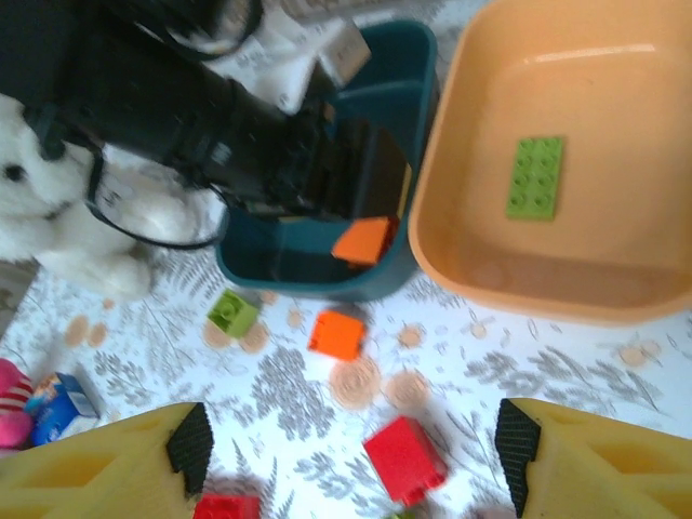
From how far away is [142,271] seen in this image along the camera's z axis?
0.445 m

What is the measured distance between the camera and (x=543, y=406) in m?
0.084

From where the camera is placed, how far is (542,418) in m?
0.078

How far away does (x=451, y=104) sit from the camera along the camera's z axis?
0.311 metres

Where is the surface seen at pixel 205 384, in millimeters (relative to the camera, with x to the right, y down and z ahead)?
(-127, 111, 372)

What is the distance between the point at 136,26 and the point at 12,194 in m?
0.240

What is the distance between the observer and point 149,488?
0.066 meters

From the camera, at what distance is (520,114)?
0.338 m

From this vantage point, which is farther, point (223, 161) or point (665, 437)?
point (223, 161)

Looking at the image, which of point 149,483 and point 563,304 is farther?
point 563,304

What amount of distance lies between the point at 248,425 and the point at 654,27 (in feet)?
1.372

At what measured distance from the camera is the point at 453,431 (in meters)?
0.272

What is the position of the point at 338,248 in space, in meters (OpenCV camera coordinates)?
(-0.008, -0.008, 0.324)

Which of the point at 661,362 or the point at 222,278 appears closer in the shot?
the point at 661,362

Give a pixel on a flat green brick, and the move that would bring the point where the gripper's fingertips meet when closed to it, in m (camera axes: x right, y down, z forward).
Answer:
(535,176), offset (0.133, -0.095, 0.209)

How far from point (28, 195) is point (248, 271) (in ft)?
0.620

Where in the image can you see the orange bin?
[475, 260]

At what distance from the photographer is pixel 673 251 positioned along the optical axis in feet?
0.827

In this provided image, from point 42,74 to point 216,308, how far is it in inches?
9.77
